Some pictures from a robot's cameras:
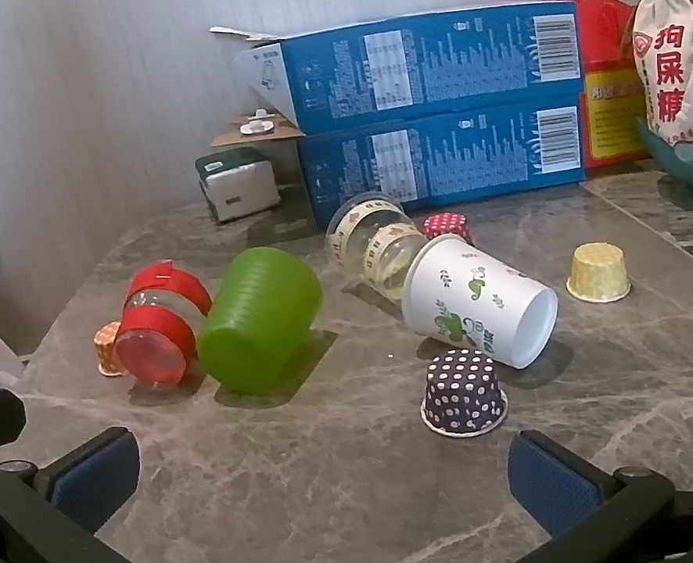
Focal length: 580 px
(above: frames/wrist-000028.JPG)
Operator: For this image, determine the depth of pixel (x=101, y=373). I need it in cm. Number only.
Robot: 43.6
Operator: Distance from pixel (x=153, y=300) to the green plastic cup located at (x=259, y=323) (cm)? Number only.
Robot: 8.8
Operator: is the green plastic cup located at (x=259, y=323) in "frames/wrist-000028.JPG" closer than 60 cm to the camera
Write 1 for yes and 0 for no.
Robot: 1
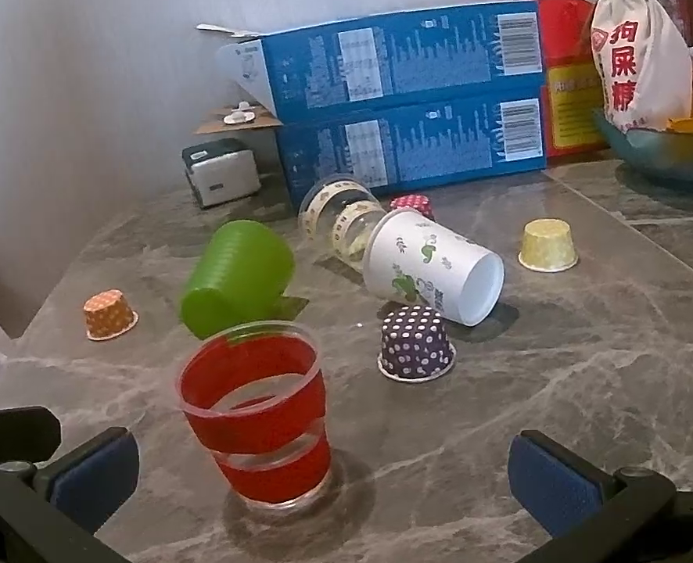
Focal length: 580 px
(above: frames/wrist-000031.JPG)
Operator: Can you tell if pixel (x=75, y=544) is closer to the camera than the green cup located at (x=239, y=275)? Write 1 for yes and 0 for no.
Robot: 1
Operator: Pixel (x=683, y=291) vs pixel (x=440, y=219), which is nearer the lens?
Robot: pixel (x=683, y=291)
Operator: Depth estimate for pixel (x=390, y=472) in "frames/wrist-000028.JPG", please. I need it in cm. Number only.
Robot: 29.0
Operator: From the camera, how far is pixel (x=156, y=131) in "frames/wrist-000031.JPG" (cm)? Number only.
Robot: 84.3
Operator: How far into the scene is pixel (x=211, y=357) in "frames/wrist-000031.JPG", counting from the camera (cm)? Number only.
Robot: 28.1
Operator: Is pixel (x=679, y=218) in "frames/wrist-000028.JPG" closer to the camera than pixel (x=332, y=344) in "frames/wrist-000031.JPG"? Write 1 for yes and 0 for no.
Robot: 0
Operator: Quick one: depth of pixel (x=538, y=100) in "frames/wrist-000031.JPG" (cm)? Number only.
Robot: 62.7
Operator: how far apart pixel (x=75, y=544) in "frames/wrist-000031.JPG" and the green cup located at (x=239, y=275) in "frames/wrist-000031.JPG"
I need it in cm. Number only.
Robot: 34.8
